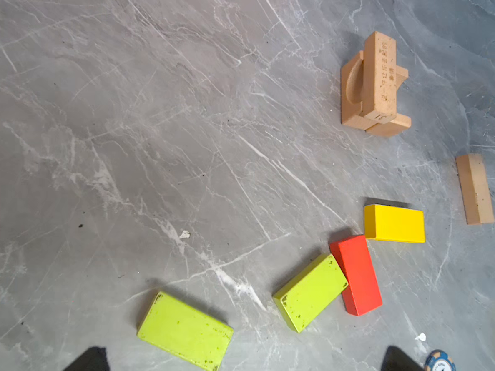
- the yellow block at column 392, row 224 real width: 0.031 m
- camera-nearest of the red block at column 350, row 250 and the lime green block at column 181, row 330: the lime green block
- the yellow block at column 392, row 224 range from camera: 0.265 m
